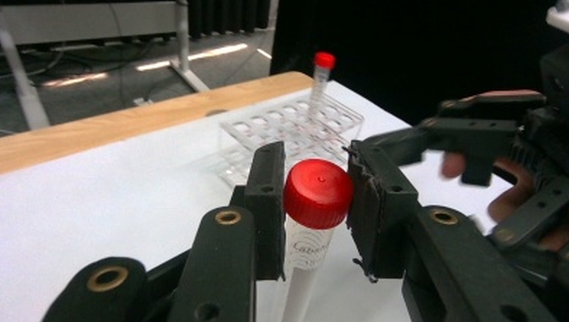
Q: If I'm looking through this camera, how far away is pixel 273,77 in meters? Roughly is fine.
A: 0.64 metres.
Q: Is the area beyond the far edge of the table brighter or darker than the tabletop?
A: The area beyond the table is mostly darker than the tabletop.
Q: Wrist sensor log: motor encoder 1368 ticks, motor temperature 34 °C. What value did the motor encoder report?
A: The motor encoder reported 1368 ticks.
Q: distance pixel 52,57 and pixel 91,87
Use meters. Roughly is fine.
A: 0.40 metres.
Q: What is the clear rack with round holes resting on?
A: The clear rack is resting on the white surface of the table.
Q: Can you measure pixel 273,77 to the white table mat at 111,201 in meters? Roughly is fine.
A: 0.41 metres.
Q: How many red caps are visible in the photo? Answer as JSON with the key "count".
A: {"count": 2}
